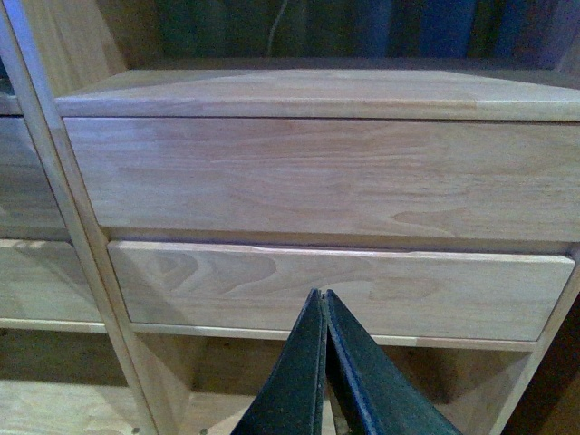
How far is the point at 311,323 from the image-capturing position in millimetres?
82

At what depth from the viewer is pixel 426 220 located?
388 mm

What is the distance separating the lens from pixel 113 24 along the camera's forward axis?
0.45m

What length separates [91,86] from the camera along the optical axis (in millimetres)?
396

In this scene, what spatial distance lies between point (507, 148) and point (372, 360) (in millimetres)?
342

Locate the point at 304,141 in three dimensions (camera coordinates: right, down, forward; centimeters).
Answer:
(1.4, -7.7, 35.0)

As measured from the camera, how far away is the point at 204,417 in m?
0.74

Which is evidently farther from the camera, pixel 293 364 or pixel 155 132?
pixel 155 132

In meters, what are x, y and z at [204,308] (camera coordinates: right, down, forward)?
(-0.116, 0.117, 0.487)

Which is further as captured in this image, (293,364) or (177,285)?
(177,285)

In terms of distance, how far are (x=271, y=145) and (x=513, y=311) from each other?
0.37m

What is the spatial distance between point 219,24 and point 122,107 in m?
0.41

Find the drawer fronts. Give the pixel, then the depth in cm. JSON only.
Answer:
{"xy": [316, 172], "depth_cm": 36.7}

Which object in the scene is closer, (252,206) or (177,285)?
(252,206)

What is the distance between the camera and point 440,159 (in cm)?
34.9

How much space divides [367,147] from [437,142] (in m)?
0.07

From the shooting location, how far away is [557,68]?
431 millimetres

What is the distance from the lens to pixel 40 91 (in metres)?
0.34
